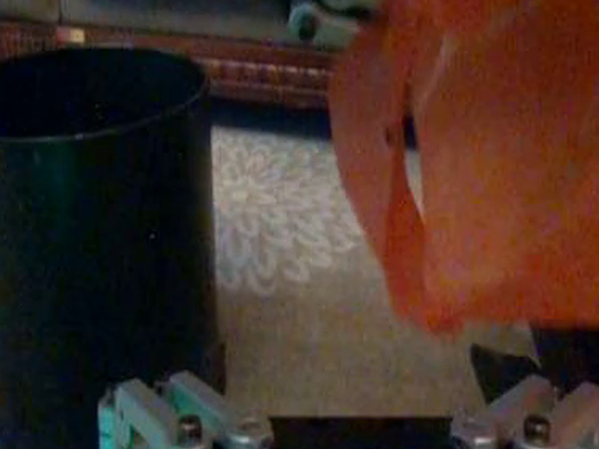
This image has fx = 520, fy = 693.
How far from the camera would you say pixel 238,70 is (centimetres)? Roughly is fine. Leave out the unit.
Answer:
98
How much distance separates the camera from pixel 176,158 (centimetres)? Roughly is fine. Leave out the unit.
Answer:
42
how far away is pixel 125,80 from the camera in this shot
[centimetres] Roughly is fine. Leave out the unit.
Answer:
56
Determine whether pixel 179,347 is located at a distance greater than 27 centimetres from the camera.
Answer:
yes
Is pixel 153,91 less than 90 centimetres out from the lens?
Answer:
yes
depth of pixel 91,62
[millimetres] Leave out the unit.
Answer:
546
